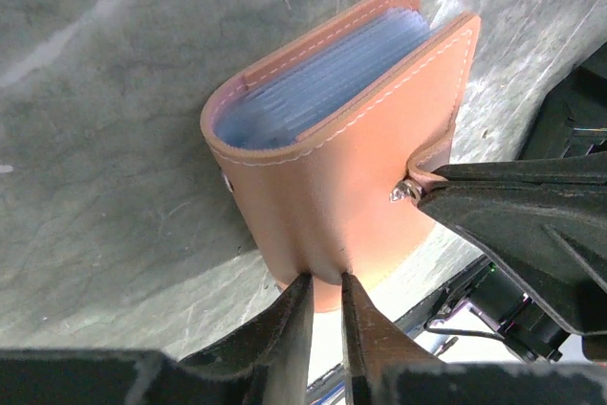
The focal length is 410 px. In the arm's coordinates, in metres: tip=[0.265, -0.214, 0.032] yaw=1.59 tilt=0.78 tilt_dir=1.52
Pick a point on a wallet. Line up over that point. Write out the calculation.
Wallet: pixel (329, 120)
Spot straight below the gripper: (327, 280)
Offset right in the image ~ 0.001 m
Offset up in the image ~ 0.071 m
Image right, in the arm's axes = (cos(yaw), sin(yaw)) = (cos(1.59), sin(1.59)) = (-0.019, 1.000)
Image up, in the arm's axes = (-sin(yaw), cos(yaw)) = (-1.000, -0.019)
Move = offset right * image right + offset up * image up = 0.001 * (-0.019, 1.000) + 0.071 * (-1.000, -0.019) = (-0.071, 0.000) m
Goal = tip + move = (0.265, -0.214) + (-0.071, 0.000) = (0.194, -0.214) m
Length of the move = sqrt((-0.071)**2 + 0.000**2) = 0.071 m
Lined up before the move (within 0.02 m)? 0.071 >= 0.02, so no
